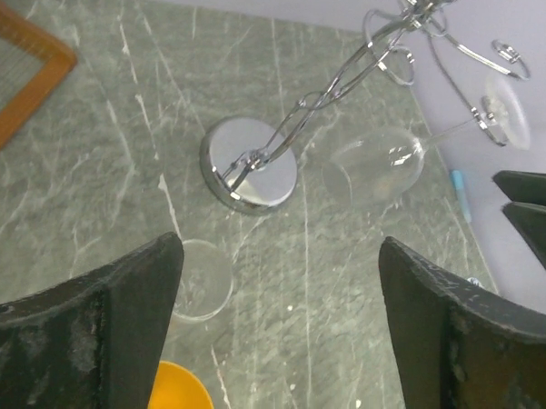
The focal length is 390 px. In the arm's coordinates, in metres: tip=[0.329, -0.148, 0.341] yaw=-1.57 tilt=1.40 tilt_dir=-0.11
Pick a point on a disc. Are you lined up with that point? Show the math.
Disc: pixel (504, 108)
Where the gripper would land if lowered vertically: (114, 333)
Offset right in the picture ~ 0.184 m
Offset up in the picture ~ 0.139 m
Picture right, in the arm's axes = (cos(yaw), sin(yaw)) = (cos(-1.57), sin(-1.57)) = (0.001, -1.000)
Picture up, in the arm's axes = (-sin(yaw), cos(yaw)) = (1.000, 0.001)
Move = offset right * picture right + offset up * picture up = 0.184 * (0.001, -1.000) + 0.139 * (1.000, 0.001) = (0.139, -0.184) m
Goal = tip + move = (0.329, -0.148) + (0.139, -0.184) = (0.468, -0.332) m
Length of the move = sqrt(0.139**2 + (-0.184)**2) = 0.231 m
Lined up (within 0.02 m)? 0.231 >= 0.02, so no
